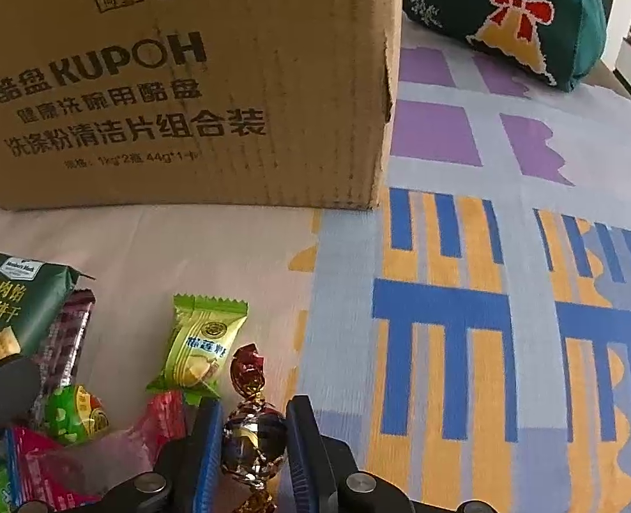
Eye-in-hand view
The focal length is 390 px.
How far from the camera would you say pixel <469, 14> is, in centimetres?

25.6 centimetres

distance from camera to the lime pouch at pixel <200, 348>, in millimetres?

133 millimetres

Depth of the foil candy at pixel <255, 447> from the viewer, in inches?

4.1 inches

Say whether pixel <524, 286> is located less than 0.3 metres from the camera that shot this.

yes

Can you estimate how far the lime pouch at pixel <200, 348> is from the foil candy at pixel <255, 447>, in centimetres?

4.4 centimetres

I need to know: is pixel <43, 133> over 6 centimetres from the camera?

yes

